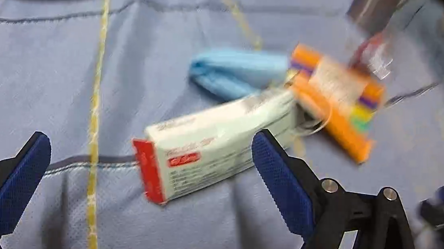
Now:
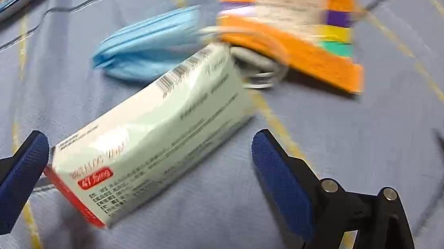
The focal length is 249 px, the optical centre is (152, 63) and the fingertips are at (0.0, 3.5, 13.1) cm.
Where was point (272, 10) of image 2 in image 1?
[327, 78]
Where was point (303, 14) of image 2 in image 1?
[346, 90]
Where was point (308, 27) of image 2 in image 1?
[346, 102]
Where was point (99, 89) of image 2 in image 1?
[179, 89]
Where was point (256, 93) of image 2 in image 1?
[299, 134]
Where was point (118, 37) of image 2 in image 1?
[219, 56]
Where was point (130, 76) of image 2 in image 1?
[217, 89]
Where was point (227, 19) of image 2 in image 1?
[297, 72]
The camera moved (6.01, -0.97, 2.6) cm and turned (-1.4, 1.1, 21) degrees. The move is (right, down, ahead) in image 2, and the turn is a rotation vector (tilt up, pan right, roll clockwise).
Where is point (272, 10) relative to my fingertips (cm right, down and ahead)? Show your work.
Match in image 1: (327, 78)
Lens distortion: too large to triangulate
Depth: about 16.5 cm
Right of the camera: about 8.9 cm
Down from the camera: about -3.9 cm
From the fingertips = (right, down, depth) - fingertips = (8.9, -3.9, 16.5) - (0.0, 3.5, 13.1) = (8.9, -7.4, 3.4) cm
Would the fingertips close on that exact spot? no
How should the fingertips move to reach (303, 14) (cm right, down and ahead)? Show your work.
Match in image 1: (346, 90)
Lens distortion: too large to triangulate
Depth: about 15.5 cm
Right of the camera: about 11.0 cm
Down from the camera: about -3.6 cm
From the fingertips = (right, down, depth) - fingertips = (11.0, -3.6, 15.5) - (0.0, 3.5, 13.1) = (11.0, -7.1, 2.4) cm
Would the fingertips close on that exact spot? no
